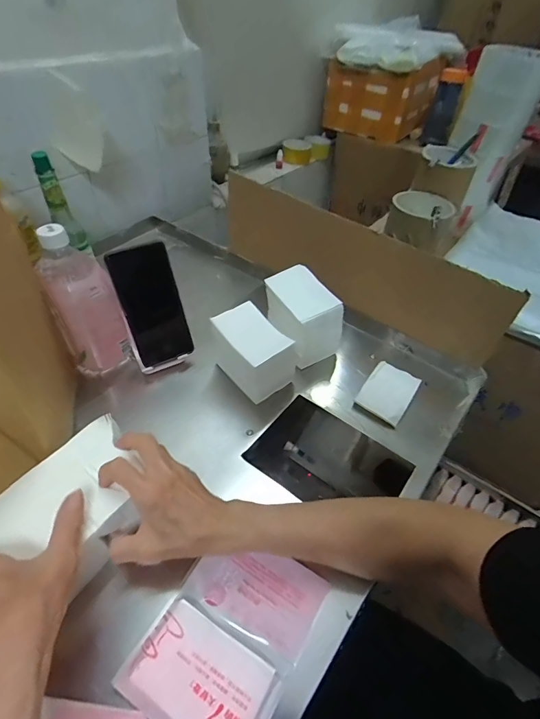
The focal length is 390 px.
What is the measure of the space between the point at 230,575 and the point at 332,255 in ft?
1.459

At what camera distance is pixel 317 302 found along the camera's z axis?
52.4cm

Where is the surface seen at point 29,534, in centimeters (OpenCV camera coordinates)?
(-21.0, 15.3, 33.6)

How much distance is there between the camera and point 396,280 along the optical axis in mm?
534

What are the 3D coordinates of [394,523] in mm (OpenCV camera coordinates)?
(109, 144, 337)

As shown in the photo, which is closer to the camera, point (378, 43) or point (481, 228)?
point (481, 228)

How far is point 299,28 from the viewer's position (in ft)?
3.454

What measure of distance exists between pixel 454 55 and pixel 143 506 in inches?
52.93

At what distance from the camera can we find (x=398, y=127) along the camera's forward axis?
108.9 cm

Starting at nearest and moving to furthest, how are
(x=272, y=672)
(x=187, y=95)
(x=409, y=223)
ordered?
(x=272, y=672) → (x=409, y=223) → (x=187, y=95)

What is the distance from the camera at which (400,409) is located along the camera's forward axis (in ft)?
1.676

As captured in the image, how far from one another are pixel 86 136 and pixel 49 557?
0.595 meters

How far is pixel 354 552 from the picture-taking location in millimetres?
343

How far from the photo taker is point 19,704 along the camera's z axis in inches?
8.88

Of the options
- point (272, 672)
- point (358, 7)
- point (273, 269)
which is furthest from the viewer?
point (358, 7)

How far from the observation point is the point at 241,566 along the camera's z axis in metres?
0.383

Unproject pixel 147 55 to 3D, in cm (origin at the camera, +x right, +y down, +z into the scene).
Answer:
(-21.0, -52.0, 66.1)

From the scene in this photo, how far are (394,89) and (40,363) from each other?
106.8cm

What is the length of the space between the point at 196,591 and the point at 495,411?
0.547 m

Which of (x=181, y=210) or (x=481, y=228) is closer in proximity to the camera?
(x=481, y=228)

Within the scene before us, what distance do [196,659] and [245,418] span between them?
10.21 inches

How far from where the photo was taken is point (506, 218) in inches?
29.94
